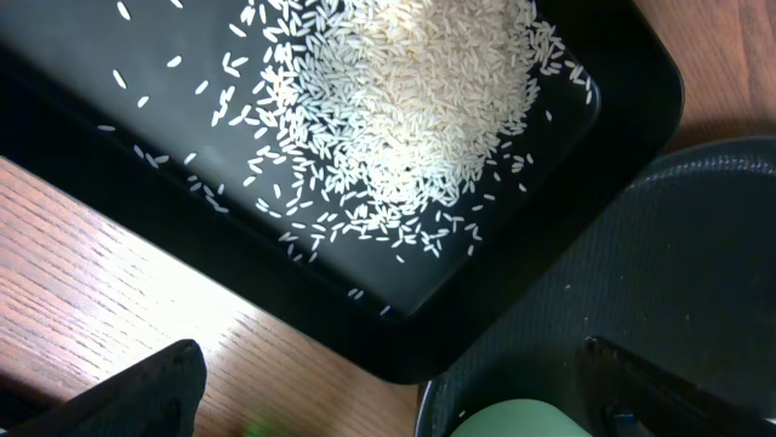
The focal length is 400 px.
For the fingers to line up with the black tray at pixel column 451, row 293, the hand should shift 34 millimeters to the right.
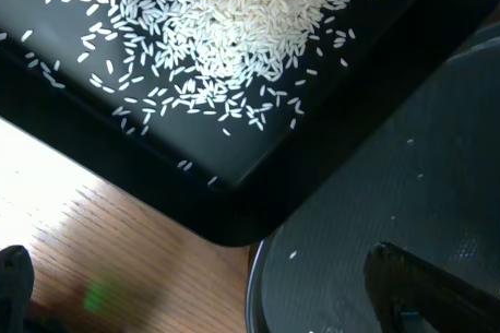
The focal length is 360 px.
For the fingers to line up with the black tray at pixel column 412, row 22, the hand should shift 112 millimeters to the right.
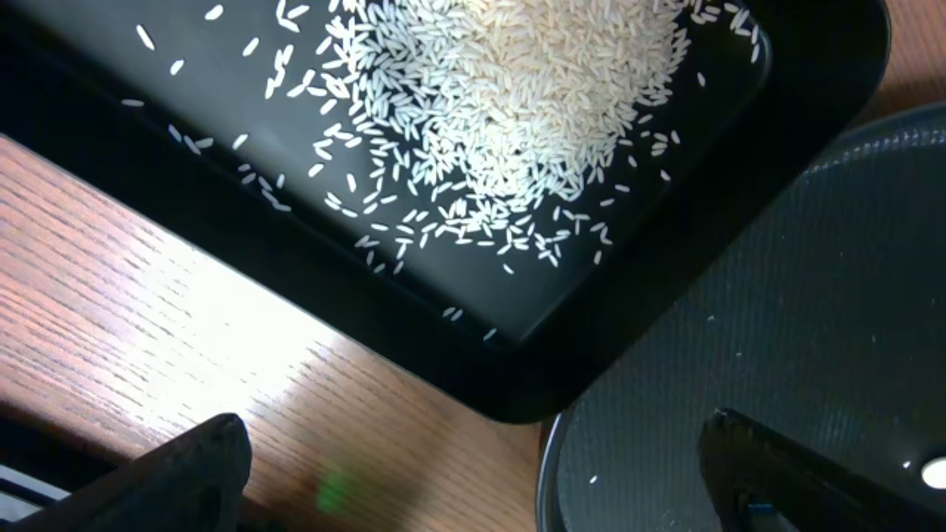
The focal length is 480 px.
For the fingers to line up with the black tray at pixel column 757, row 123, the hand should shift 111 millimeters to the right.
